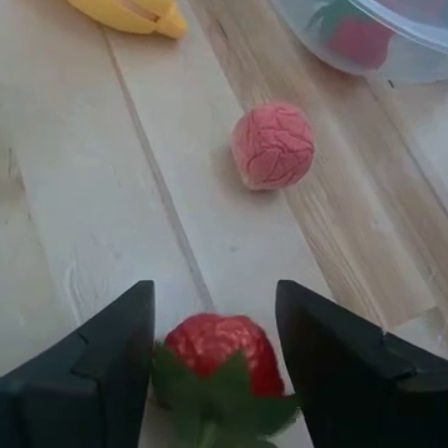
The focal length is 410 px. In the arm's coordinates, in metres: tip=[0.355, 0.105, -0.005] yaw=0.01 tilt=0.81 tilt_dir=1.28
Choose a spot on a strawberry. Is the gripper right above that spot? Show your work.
Strawberry: at (222, 352)
Where the gripper would land: (198, 307)
Offset right in the image ≈ -0.002 m
Offset up in the image ≈ -0.015 m
Image right, in the arm's axes = (cos(yaw), sin(yaw)) = (cos(0.01), sin(0.01)) = (1.000, 0.010)
Image up, in the arm's axes = (-sin(yaw), cos(yaw)) = (-0.010, 1.000)
Move = offset right · image right + offset up · image up = -0.002 · (1.000, 0.010) + (-0.015) · (-0.010, 1.000) = (-0.002, -0.015) m
New position = tip + move = (0.355, 0.105) + (-0.002, -0.015) = (0.353, 0.090) m
Length of the move = √((-0.002)² + (-0.015)²) = 0.015 m
Lined up (within 0.02 m)? 0.015 < 0.02, so yes
